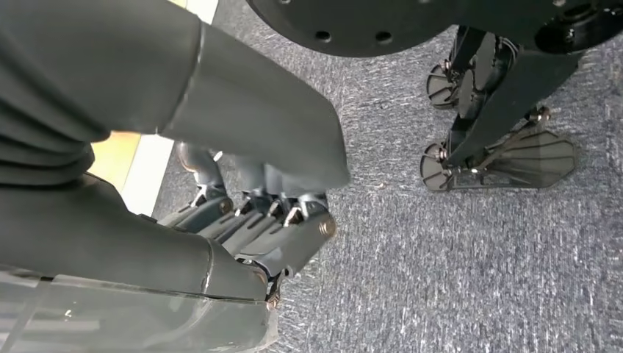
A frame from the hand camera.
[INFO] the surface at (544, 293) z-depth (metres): 0.50
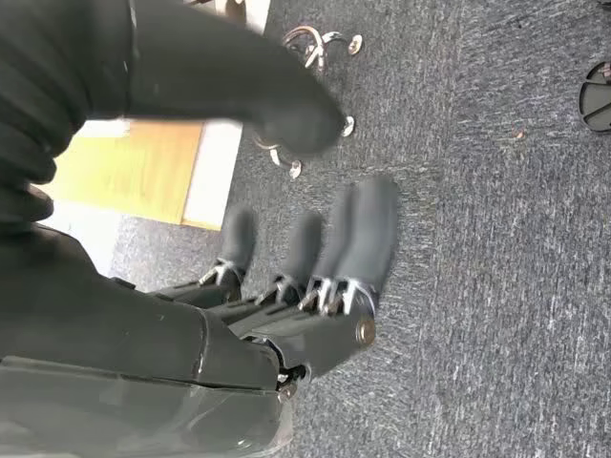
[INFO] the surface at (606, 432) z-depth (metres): 0.49
